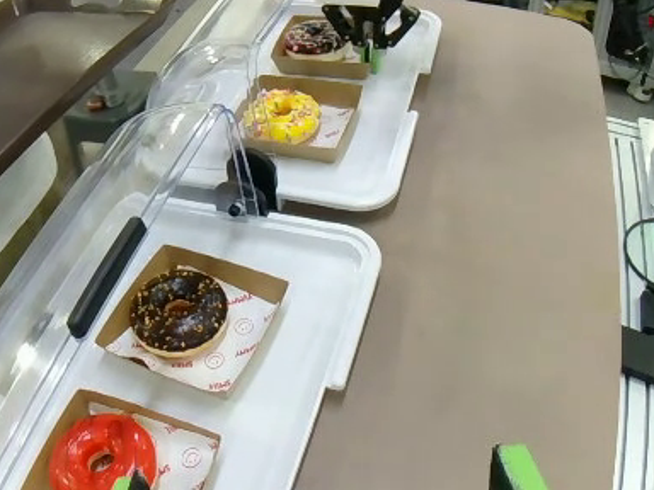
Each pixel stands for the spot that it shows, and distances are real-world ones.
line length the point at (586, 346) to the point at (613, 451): 4.3 in
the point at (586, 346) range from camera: 21.9 in
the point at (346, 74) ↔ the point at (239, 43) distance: 11.0 in
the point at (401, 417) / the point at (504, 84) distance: 20.8 in
